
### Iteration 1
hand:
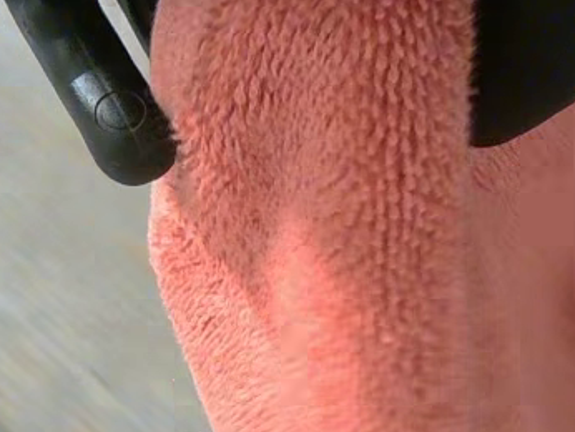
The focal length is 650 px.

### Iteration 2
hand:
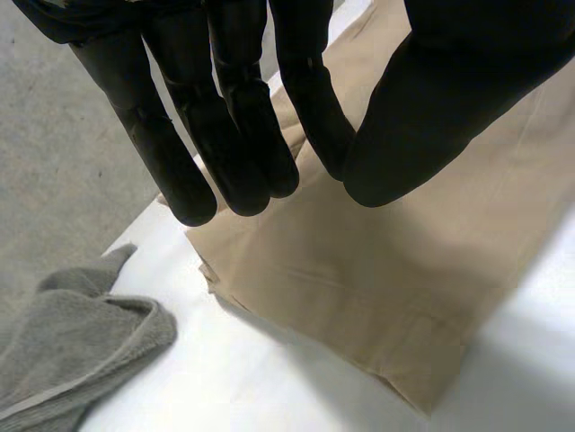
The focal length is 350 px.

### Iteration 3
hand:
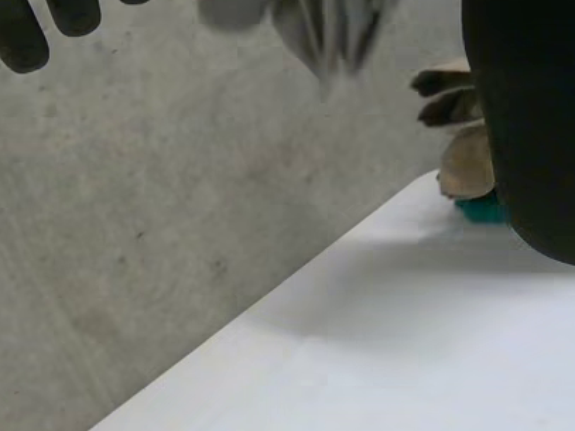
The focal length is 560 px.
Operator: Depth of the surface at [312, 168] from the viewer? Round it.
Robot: 86 centimetres
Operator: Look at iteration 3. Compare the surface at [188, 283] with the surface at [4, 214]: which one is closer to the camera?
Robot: The surface at [4, 214]
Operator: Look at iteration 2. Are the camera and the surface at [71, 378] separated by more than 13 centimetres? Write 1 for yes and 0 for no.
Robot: 1
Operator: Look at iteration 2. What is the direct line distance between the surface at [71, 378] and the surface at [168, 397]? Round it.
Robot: 11 centimetres
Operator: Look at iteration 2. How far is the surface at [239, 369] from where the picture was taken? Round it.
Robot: 23 centimetres
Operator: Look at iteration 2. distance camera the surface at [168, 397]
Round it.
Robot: 25 centimetres
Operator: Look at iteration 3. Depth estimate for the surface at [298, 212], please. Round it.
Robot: 84 centimetres
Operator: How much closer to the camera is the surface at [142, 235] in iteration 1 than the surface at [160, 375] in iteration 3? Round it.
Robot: 12 centimetres
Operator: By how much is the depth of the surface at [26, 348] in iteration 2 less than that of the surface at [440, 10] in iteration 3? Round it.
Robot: 74 centimetres
